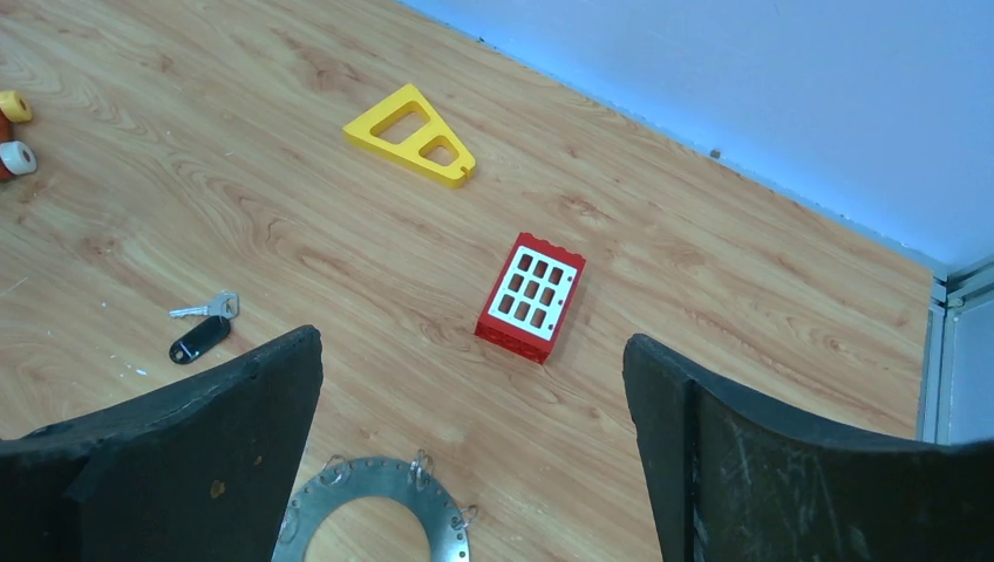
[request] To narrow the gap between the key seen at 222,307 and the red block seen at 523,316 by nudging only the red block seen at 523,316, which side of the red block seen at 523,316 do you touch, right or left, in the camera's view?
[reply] right
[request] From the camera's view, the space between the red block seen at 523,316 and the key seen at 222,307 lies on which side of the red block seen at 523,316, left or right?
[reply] left
